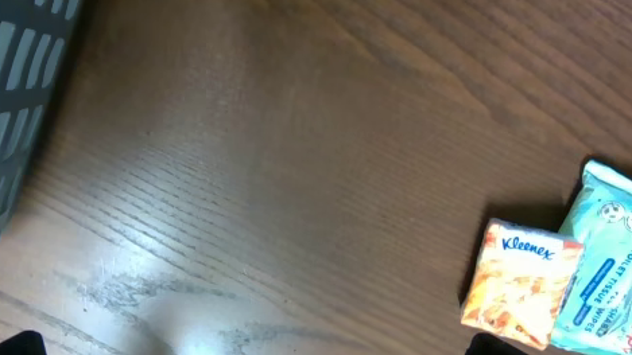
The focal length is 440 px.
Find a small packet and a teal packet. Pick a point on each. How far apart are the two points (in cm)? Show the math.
Small packet: pixel (528, 256), depth ≈ 28.1 cm
Teal packet: pixel (621, 221), depth ≈ 28.2 cm
Gap in the image plane ≈ 6.6 cm
Depth gap = 28.2 - 28.1 = 0.1 cm
Straight-line distance = sqrt(gap in the image plane^2 + depth gap^2) = sqrt(6.6^2 + 0.1^2) = 6.6 cm
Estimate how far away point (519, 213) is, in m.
0.305
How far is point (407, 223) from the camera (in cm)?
30.4
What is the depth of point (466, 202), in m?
0.302
